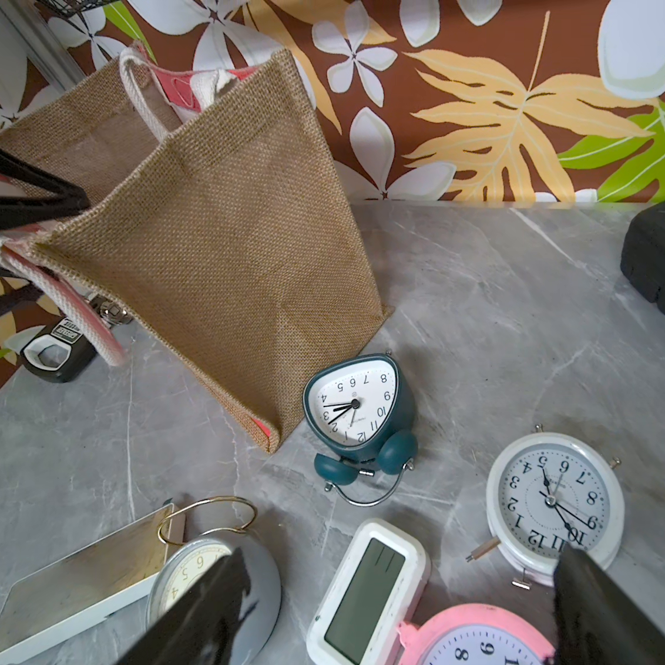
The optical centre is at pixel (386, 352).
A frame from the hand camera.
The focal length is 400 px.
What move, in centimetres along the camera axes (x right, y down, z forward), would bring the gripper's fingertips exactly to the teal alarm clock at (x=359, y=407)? (-2.6, -0.7, 23.1)
